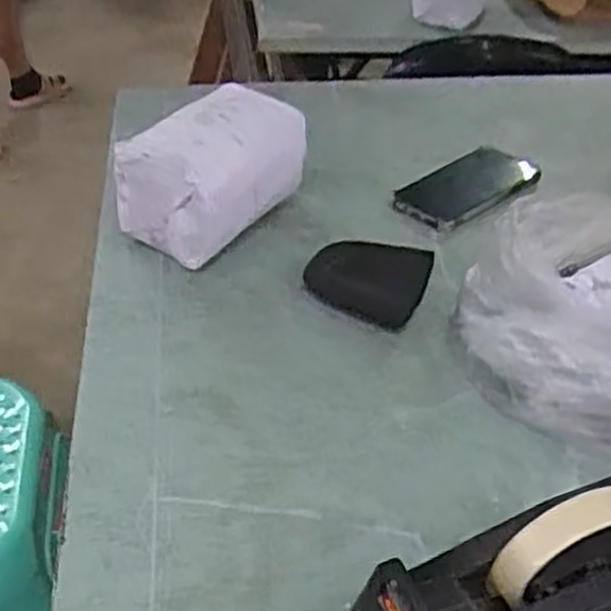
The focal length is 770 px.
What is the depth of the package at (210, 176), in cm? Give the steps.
Edge pixels: (123, 233), (284, 102)
Real span: about 20.6 cm
Span in the image = sqrt((284 - 123)^2 + (233 - 102)^2) = 208 px
Depth = focal length * real span / span in the image = 770 * 20.6 / 208 = 76.3 cm
